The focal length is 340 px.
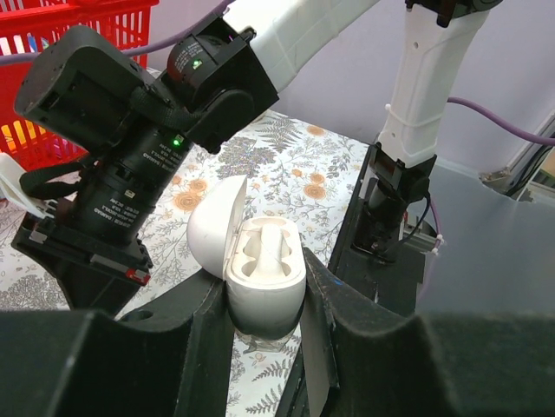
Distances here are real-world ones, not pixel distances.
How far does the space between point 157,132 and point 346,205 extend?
407 mm

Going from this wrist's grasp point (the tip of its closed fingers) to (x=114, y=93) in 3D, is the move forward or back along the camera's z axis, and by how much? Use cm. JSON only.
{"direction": "forward", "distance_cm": 7.4}

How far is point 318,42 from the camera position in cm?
26.3

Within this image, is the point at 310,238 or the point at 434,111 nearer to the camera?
the point at 434,111

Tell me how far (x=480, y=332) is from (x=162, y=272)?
0.435 metres

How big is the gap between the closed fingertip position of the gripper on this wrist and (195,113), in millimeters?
143

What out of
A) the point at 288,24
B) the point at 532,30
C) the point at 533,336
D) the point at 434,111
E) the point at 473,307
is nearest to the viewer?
the point at 533,336

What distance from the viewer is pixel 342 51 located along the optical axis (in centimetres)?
71.1

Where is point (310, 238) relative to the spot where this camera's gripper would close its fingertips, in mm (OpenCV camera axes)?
(63, 23, 375)

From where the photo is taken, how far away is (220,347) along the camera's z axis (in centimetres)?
8.8

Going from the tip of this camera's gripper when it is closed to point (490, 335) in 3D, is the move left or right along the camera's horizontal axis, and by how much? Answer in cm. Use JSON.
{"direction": "right", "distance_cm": 2.3}

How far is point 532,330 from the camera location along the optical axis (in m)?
0.033

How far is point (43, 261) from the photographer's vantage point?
0.826 ft

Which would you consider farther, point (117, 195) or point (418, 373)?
point (117, 195)

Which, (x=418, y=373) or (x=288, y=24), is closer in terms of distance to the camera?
(x=418, y=373)

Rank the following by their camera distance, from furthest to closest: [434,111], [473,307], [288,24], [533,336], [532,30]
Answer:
[532,30], [473,307], [434,111], [288,24], [533,336]

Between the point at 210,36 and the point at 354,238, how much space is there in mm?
371

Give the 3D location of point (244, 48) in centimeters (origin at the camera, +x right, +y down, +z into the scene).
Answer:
(-1.8, -11.3, 23.4)

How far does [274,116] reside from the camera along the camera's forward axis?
0.781 metres

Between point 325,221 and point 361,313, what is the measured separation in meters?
0.485

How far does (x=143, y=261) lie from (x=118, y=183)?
66 millimetres

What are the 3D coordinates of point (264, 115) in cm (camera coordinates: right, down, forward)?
(-1.5, -21.9, 77.4)

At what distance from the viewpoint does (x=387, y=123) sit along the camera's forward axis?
1.471 feet

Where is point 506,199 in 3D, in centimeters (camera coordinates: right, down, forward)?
(49.3, -2.6, 70.4)

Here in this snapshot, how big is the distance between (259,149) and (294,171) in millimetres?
87

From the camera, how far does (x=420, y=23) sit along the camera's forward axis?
1.103 ft

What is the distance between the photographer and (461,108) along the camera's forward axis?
0.699 meters
